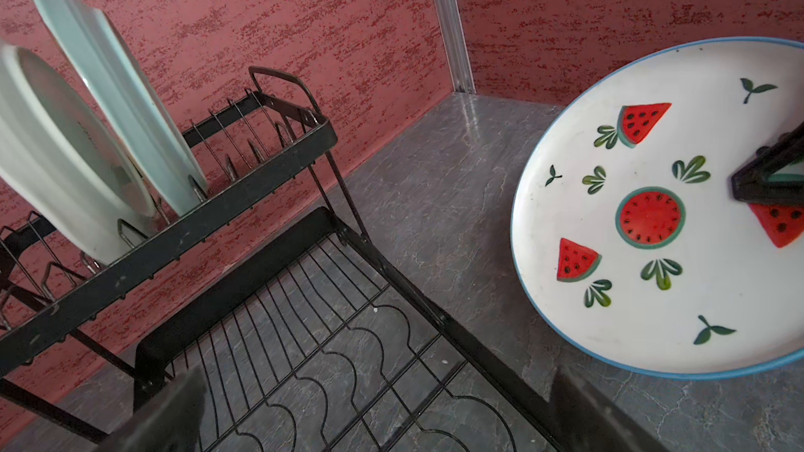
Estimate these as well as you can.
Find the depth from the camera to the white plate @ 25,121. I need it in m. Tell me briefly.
Somewhere near 0.186 metres.
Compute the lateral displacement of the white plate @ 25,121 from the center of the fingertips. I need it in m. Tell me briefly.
About 0.185 metres to the left, I think.
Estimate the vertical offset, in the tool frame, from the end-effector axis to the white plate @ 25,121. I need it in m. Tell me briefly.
0.034 metres up in the tool frame.
